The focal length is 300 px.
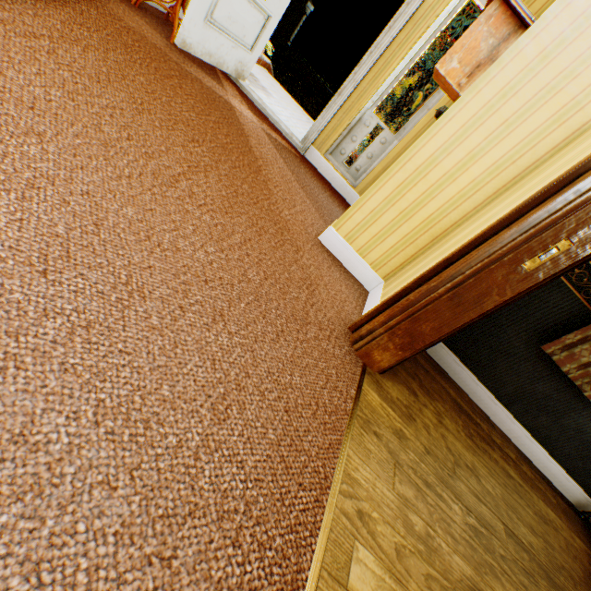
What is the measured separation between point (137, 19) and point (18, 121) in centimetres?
257

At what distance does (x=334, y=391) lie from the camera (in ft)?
5.05

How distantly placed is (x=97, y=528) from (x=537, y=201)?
199 cm

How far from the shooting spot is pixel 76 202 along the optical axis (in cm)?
119

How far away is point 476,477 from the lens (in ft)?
6.43

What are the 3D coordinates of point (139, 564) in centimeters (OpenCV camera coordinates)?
(-37, 64, 71)

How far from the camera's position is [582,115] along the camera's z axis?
1.74 meters

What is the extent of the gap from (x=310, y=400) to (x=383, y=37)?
3854mm

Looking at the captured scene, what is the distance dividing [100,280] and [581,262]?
1994 millimetres

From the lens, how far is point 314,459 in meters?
1.21

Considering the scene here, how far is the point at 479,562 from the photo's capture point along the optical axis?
1490 millimetres

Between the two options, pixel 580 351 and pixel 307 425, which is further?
pixel 580 351

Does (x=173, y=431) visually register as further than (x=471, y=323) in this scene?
No

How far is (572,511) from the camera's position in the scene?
2711mm

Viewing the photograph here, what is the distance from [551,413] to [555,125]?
2.26 m

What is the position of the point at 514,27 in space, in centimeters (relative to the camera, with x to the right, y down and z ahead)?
(136, -167, 184)

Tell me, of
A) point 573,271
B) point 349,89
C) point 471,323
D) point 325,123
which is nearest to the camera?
point 471,323

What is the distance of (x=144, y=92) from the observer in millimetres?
2105

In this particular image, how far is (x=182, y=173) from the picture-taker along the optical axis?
71.5 inches

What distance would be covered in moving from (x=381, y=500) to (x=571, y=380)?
2.12 meters

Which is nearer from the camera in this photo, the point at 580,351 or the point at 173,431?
the point at 173,431

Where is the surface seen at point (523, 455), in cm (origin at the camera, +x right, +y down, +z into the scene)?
(210, 148, 273)

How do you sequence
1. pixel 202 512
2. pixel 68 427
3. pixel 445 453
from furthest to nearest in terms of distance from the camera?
pixel 445 453
pixel 202 512
pixel 68 427
